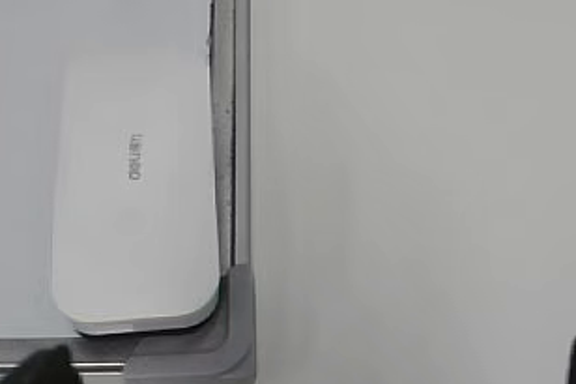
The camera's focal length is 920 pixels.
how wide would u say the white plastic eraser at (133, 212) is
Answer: around 2.4 in
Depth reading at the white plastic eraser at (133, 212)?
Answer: around 14.0 in
